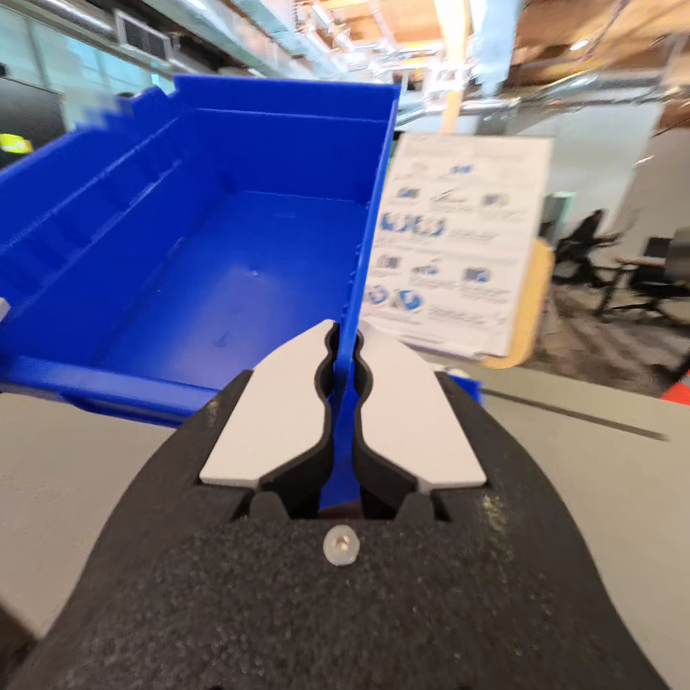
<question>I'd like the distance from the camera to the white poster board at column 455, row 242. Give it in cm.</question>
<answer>52.1 cm.</answer>
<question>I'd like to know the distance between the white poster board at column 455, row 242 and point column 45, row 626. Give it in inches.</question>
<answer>26.6 in.</answer>
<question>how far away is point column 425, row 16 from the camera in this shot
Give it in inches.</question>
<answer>140.9 in.</answer>
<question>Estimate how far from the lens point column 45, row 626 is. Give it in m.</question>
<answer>0.242 m.</answer>
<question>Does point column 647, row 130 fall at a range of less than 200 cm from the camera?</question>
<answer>Nope.</answer>
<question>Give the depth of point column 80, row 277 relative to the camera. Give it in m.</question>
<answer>0.203 m.</answer>
